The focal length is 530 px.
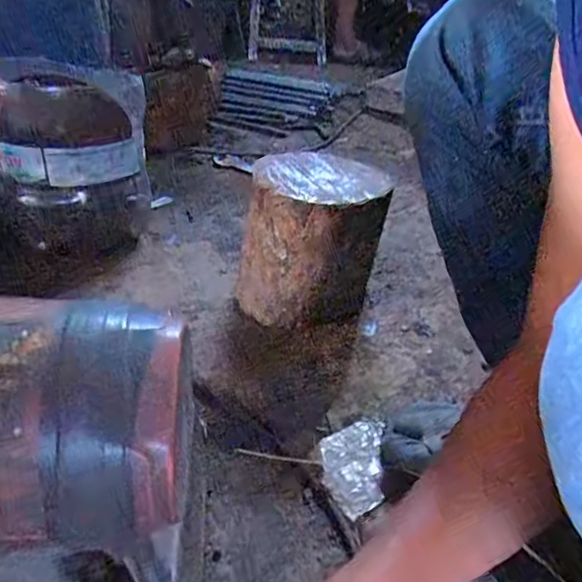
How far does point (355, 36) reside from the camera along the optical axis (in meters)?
2.423

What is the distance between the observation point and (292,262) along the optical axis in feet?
2.293

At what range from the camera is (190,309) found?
0.793m

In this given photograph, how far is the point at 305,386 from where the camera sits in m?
0.668

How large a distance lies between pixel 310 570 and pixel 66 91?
712mm

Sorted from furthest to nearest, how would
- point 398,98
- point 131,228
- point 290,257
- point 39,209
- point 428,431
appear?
point 398,98 → point 131,228 → point 39,209 → point 290,257 → point 428,431

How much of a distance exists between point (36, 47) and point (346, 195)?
0.431 meters

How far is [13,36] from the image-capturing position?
61.2 cm

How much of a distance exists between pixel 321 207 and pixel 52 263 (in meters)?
0.515

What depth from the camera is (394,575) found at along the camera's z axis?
27.6cm

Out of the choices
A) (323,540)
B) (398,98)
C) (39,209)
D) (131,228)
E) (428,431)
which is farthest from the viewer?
(398,98)

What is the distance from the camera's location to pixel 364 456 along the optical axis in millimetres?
573

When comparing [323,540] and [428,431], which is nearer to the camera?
[323,540]

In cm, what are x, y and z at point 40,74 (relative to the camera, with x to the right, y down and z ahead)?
(-32.8, -28.4, 70.2)

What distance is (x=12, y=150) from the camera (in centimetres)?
76.6

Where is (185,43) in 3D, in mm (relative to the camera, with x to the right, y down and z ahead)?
(-283, -662, 1432)

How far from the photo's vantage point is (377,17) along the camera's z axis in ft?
8.177

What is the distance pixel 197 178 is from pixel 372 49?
1.655 m

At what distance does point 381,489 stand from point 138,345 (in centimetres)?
39.7

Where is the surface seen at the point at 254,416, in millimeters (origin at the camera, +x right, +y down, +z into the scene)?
(-41, 145, 614)

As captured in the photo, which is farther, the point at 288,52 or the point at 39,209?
the point at 288,52

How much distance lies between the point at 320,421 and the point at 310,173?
0.333 m

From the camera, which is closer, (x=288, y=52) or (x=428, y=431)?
(x=428, y=431)
